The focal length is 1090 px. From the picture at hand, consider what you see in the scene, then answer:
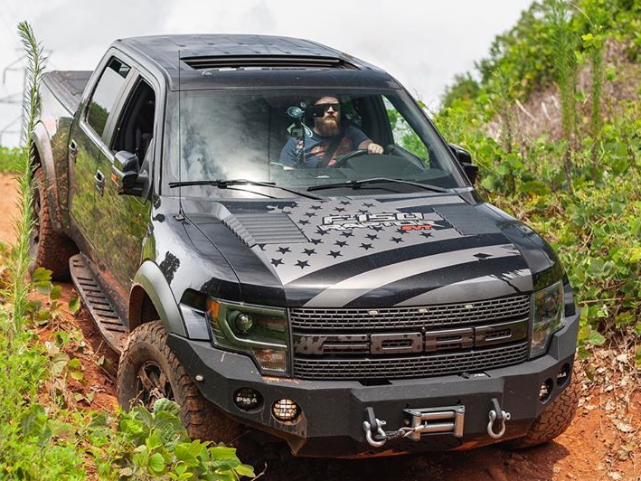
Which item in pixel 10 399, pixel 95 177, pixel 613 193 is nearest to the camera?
pixel 10 399

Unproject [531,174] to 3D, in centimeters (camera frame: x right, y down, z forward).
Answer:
(166, -52, 867)

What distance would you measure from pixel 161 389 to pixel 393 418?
46.7 inches

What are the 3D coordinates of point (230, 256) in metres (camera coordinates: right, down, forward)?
(-0.41, 0.07, 4.98)

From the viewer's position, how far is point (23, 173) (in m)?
4.30

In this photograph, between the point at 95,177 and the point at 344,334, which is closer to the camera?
the point at 344,334

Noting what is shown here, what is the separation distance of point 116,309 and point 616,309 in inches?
127

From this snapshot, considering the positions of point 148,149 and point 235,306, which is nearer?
point 235,306

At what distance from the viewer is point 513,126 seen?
920 cm

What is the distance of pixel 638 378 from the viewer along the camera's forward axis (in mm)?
6774

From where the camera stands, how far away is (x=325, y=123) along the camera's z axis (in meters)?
6.12

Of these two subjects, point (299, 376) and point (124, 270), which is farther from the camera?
point (124, 270)

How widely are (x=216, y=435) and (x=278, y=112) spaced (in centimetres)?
191

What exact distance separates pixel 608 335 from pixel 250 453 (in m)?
2.90

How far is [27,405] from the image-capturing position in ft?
17.8

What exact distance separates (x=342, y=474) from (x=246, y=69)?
7.62 feet

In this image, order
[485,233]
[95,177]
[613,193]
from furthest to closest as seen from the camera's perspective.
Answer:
[613,193] → [95,177] → [485,233]

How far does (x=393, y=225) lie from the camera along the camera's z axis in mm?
5295

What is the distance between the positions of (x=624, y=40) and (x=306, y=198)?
813 centimetres

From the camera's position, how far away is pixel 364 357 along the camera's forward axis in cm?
483

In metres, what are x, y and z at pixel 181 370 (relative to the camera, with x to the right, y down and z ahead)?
(-0.64, 0.59, 4.96)

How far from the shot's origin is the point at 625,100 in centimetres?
1101

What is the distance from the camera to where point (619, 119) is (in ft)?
29.3
